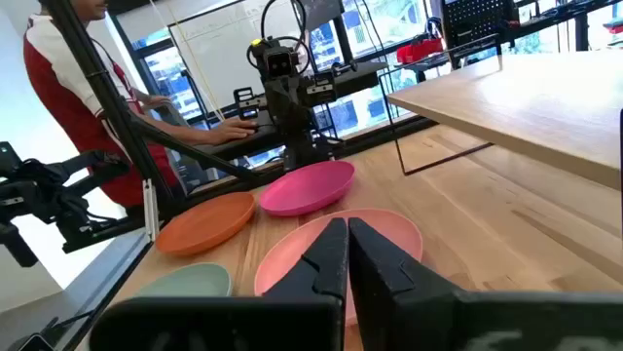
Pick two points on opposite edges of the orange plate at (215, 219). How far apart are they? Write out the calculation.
True size: about 19.1 cm
Edge pixels: (158, 249), (254, 201)
Apparent size = sqrt((254 - 158)^2 + (249 - 201)^2) = 107 px
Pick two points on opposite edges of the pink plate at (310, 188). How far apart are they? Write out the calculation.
True size: about 18.7 cm
Edge pixels: (260, 205), (353, 174)
Apparent size = sqrt((353 - 260)^2 + (205 - 174)^2) = 98 px
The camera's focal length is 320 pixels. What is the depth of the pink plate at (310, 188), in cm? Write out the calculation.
Distance = focal length * true size / apparent size = 320 * 18.7 / 98 = 61.1 cm
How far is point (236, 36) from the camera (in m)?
3.125
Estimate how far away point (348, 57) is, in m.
1.485
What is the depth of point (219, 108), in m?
3.338
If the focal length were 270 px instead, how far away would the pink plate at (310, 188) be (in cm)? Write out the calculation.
Distance = focal length * true size / apparent size = 270 * 18.7 / 98 = 51.5 cm
